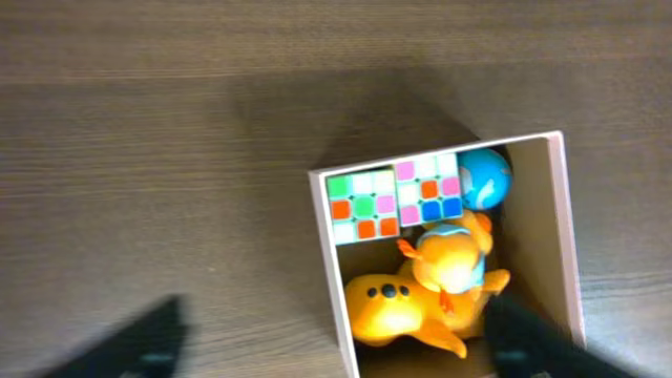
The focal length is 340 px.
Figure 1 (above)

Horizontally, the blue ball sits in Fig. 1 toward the right.
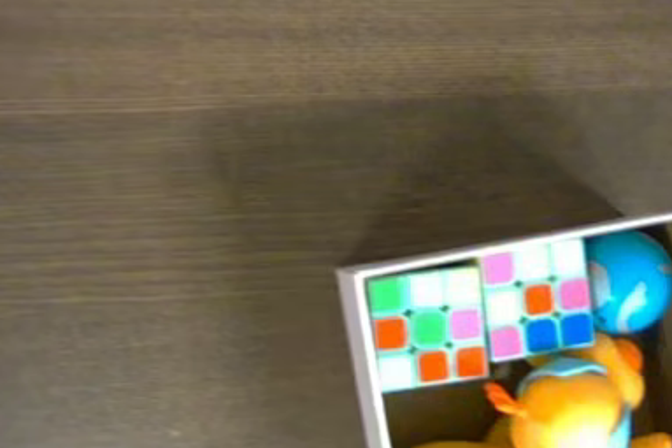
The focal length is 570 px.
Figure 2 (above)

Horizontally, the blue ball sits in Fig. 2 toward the right.
